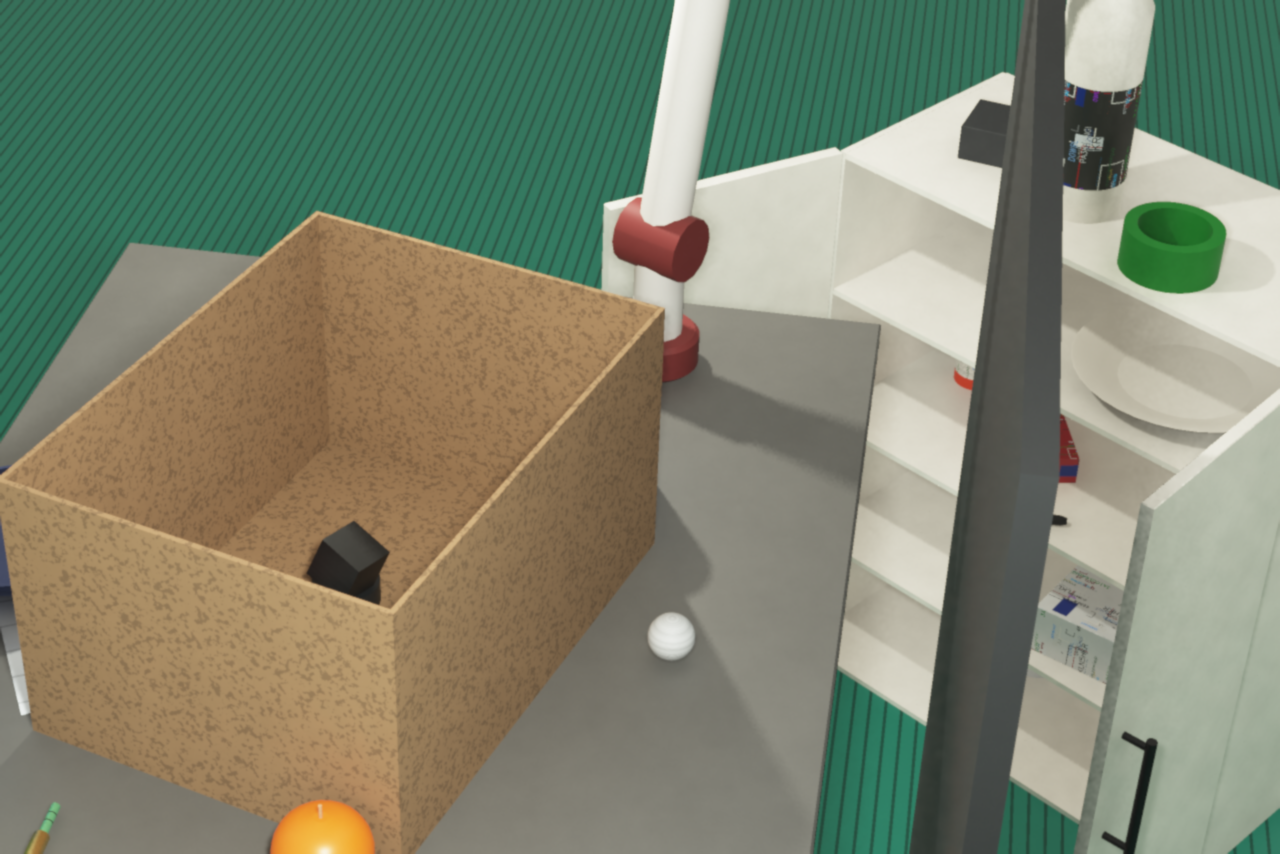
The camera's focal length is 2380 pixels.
Query: Estimate the camera's range to the spot at 704,354. Report lengths in m. Answer in a sentence.
Result: From the viewpoint of this photo, the spot at 704,354 is 2.11 metres away.
Query: Can you tell me which is farther away, the spot at 750,122 or the spot at 115,671? Answer in a sentence.
Result: Of the pair the spot at 750,122 and the spot at 115,671, the one farther out is the spot at 750,122.
Query: Distance of the block at 348,560 from the lens in m? Answer in a sentence.
Result: The distance between the lens and the block at 348,560 is 1.75 metres.
Query: Could you work out the distance between the ball at 671,636 and the spot at 781,739 in m? Reply in plain English.
Result: Straight-line distance, the ball at 671,636 to the spot at 781,739: 0.11 metres.
Query: How far back from the lens is the plug at 42,834 in m? Answer in a sentence.
Result: Seen from the camera, the plug at 42,834 lies at a depth of 1.59 metres.
Query: Which one is deeper in the image, the spot at 65,594 or the spot at 356,483? Answer in a sentence.
Result: Depth comparison of the spot at 356,483 and the spot at 65,594: the farther is the spot at 356,483.
Query: The spot at 1186,563 — depth in m? Answer in a sentence.
Result: From the viewpoint of this photo, the spot at 1186,563 is 2.22 metres away.
Query: Roughly how far is the plug at 42,834 from the spot at 356,483 in the actual scene in m? Answer in a sentence.
Result: Measured in 3D, the distance from the plug at 42,834 to the spot at 356,483 is 0.45 metres.
